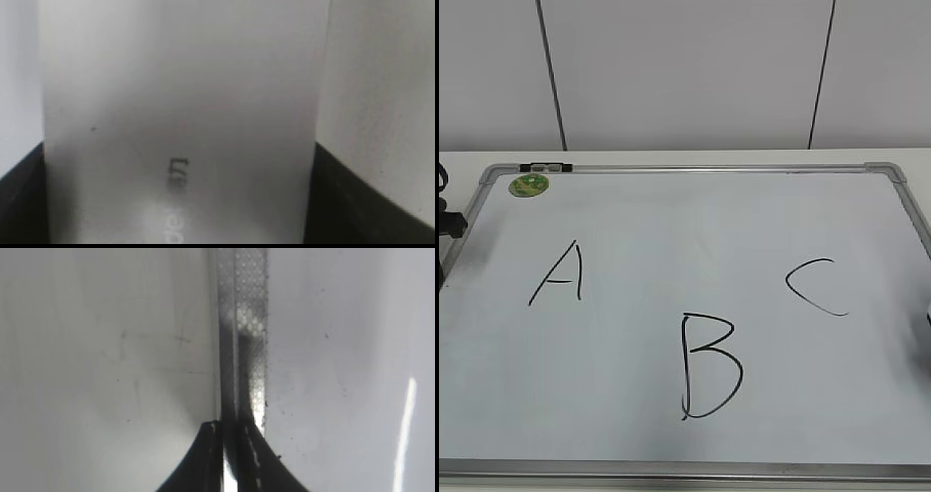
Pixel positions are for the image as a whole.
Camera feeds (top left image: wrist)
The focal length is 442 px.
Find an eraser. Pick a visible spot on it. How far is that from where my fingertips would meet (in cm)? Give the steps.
Where the fingertips would meet: at (174, 168), depth ≈ 12.1 cm
Eraser: at (177, 56), depth ≈ 9.2 cm
Ahead = object depth - fingertip depth = 9.2 - 12.1 = -2.9 cm
Right of the fingertips ≈ 0.1 cm
Down from the fingertips ≈ -2.9 cm
Straight-line distance = sqrt(ahead^2 + right^2 + down^2) = sqrt((-2.9)^2 + 0.1^2 + (-2.9)^2) = 4.1 cm
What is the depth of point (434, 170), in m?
0.17
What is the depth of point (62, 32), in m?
0.09
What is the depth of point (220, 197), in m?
0.10
